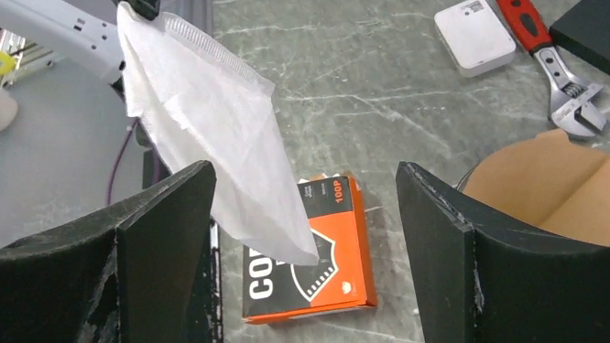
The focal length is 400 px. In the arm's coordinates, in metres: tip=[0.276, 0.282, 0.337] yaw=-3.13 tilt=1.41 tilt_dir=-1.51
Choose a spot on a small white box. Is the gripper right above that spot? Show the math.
Small white box: at (476, 36)
Spot straight below the gripper: (416, 289)
Error right in the picture ≈ 0.114 m
Error up in the picture ≈ 0.292 m
Picture right, in the arm's axes = (cos(yaw), sin(yaw)) = (cos(-3.13), sin(-3.13)) = (-1.000, -0.012)
Picture up, in the arm's axes = (-sin(yaw), cos(yaw)) = (0.012, -1.000)
Move = error right × picture right + error up × picture up = 0.114 × (-1.000, -0.012) + 0.292 × (0.012, -1.000) = (-0.110, -0.293) m
Target = tip + move = (0.276, 0.282) + (-0.110, -0.293) = (0.166, -0.011) m
Distance to move = √((-0.110)² + (-0.293)²) = 0.313 m
Lined up (within 0.02 m)? 0.313 ≥ 0.02, so no
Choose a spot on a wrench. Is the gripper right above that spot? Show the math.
Wrench: at (576, 116)
Spot straight below the gripper: (416, 289)
Error right in the picture ≈ 0.194 m
Error up in the picture ≈ 0.163 m
Picture right, in the arm's axes = (cos(yaw), sin(yaw)) = (cos(-3.13), sin(-3.13)) = (-1.000, -0.012)
Picture up, in the arm's axes = (-sin(yaw), cos(yaw)) = (0.012, -1.000)
Move = error right × picture right + error up × picture up = 0.194 × (-1.000, -0.012) + 0.163 × (0.012, -1.000) = (-0.192, -0.165) m
Target = tip + move = (0.276, 0.282) + (-0.192, -0.165) = (0.084, 0.117) m
Distance to move = √((-0.192)² + (-0.165)²) = 0.253 m
Lined up (within 0.02 m)? 0.253 ≥ 0.02, so no
